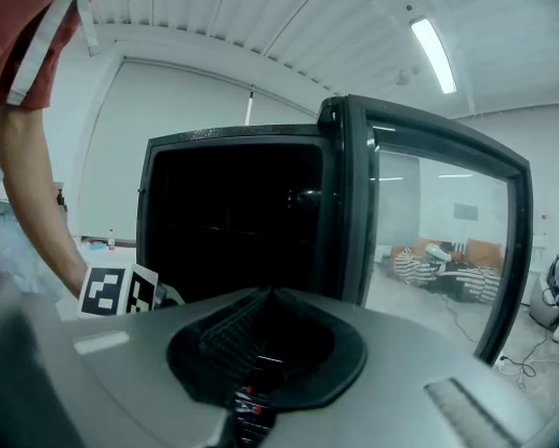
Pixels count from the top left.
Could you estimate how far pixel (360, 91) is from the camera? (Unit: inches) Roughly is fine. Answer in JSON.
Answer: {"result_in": 78}
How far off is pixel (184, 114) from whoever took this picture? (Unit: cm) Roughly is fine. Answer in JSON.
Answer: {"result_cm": 144}
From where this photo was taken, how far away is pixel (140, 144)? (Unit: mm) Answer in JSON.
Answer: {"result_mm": 1252}
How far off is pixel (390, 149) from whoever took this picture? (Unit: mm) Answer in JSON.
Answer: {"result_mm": 155}
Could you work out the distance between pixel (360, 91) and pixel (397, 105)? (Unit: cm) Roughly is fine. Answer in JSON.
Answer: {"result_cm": 297}
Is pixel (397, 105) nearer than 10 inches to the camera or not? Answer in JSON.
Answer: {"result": true}
